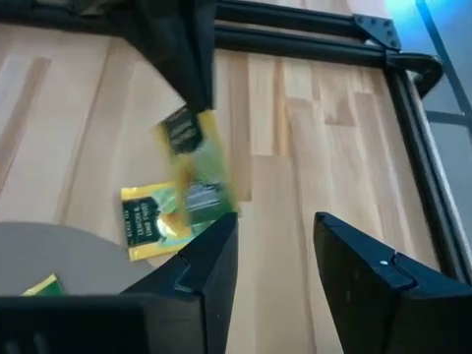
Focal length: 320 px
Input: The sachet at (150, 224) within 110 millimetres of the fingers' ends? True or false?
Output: False.
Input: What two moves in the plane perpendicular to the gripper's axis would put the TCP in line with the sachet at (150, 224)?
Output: Left: 99 millimetres, down: 81 millimetres.
